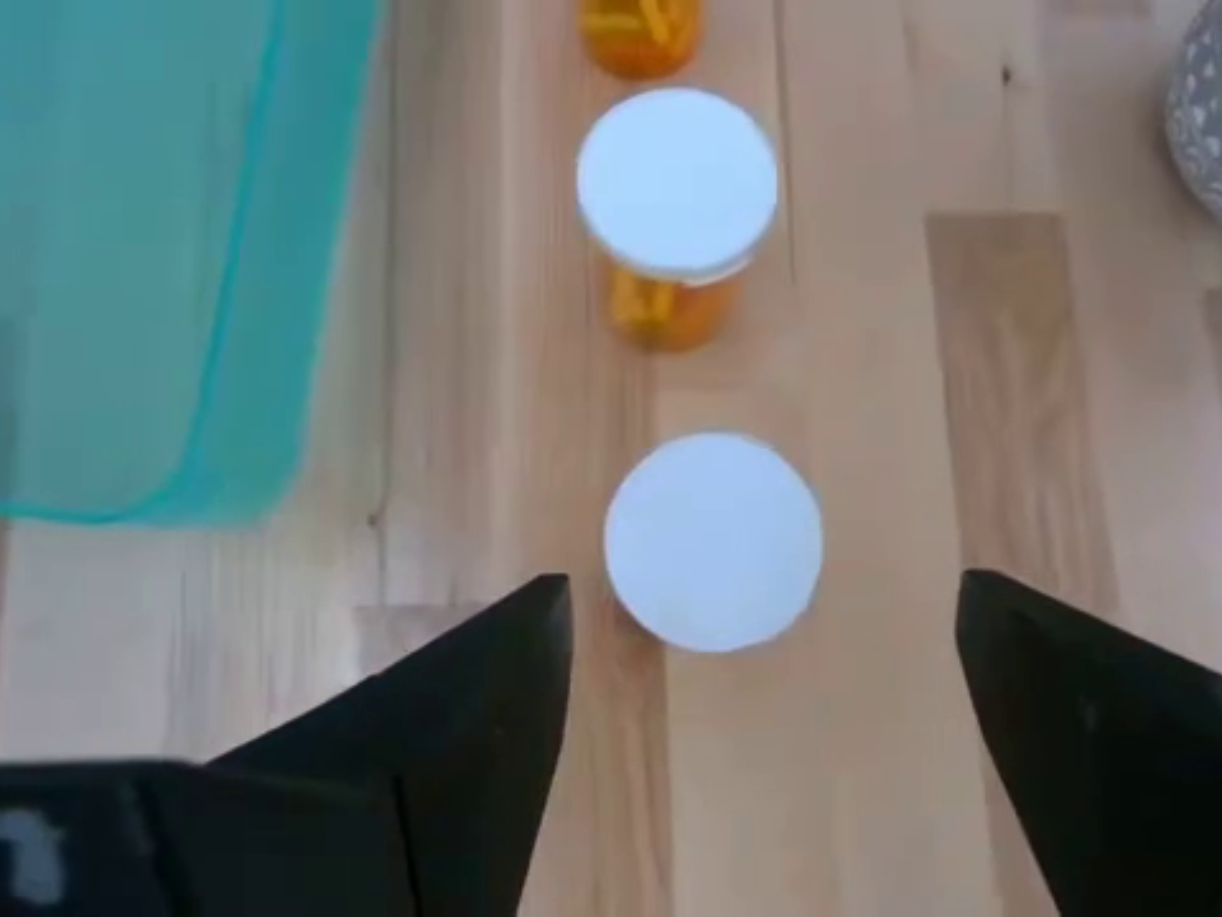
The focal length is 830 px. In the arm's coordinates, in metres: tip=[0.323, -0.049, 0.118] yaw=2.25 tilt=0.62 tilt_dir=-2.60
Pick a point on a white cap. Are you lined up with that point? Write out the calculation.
White cap: pixel (714, 541)
Where the gripper would land, going straight down: (721, 641)
Error right in the image ≈ -0.001 m
Error up in the image ≈ 0.019 m
Image right, in the arm's axes = (cos(yaw), sin(yaw)) = (cos(2.25), sin(2.25)) = (-0.628, 0.778)
Image up, in the arm's axes = (-sin(yaw), cos(yaw)) = (-0.778, -0.628)
Move = error right × image right + error up × image up = -0.001 × (-0.628, 0.778) + 0.019 × (-0.778, -0.628) = (-0.014, -0.013) m
Target = tip + move = (0.323, -0.049) + (-0.014, -0.013) = (0.309, -0.062) m
Distance to move = √((-0.014)² + (-0.013)²) = 0.019 m
Lined up (within 0.02 m)? 0.019 < 0.02, so yes
